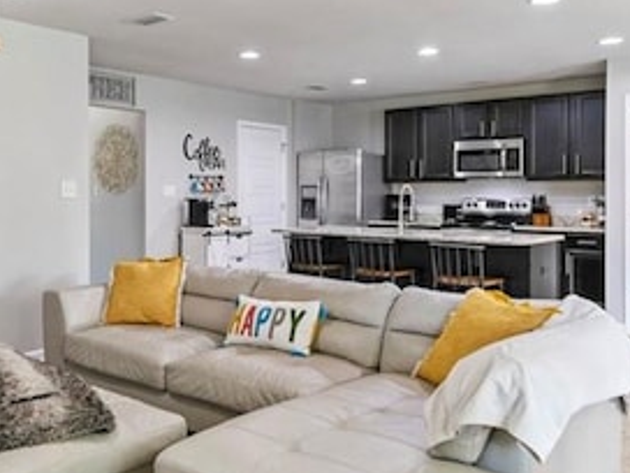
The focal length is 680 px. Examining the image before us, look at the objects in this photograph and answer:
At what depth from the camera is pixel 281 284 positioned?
3807 mm

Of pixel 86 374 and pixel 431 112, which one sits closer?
pixel 86 374

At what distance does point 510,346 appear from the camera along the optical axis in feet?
7.40

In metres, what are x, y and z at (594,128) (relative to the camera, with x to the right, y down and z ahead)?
(2.77, -1.12, 7.37)

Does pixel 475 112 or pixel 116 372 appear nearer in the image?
pixel 116 372

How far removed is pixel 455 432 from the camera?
2.16m

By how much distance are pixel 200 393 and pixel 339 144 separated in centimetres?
664

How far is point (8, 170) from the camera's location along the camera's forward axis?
4.48 metres

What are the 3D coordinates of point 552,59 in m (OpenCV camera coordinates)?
(2.03, -1.57, 6.23)

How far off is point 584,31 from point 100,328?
3946 millimetres

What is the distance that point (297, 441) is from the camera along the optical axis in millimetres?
2318

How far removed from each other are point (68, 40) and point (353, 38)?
7.08 ft

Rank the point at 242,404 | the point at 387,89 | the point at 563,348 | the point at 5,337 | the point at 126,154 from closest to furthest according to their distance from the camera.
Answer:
1. the point at 563,348
2. the point at 242,404
3. the point at 5,337
4. the point at 126,154
5. the point at 387,89

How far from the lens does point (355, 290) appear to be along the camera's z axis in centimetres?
361

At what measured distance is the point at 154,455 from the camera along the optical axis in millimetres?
2569

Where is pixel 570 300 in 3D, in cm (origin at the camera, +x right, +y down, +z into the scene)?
(105, 26, 311)

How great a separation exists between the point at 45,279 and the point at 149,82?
108 inches

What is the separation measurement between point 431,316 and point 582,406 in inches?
37.4

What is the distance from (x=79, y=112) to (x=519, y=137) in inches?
194

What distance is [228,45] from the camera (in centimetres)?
531

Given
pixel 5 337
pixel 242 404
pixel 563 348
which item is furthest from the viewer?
pixel 5 337

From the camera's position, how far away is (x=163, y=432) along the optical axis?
8.58 feet
